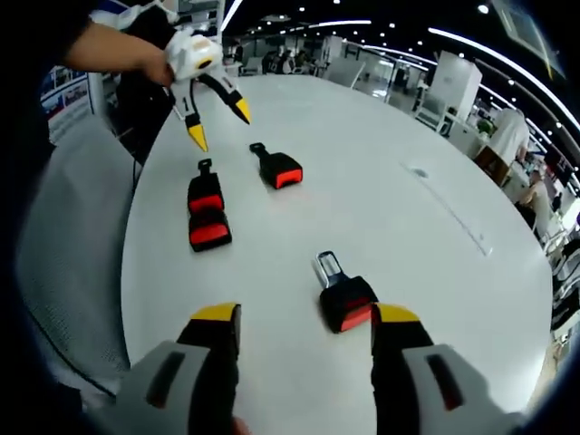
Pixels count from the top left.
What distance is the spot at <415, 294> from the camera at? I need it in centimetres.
19.7 centimetres

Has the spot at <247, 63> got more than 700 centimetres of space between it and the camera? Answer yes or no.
no

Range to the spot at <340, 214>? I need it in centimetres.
27.5 centimetres

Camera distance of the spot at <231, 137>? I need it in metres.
0.416 metres

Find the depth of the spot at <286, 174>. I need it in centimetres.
28.5 centimetres

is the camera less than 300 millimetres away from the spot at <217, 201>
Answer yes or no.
yes

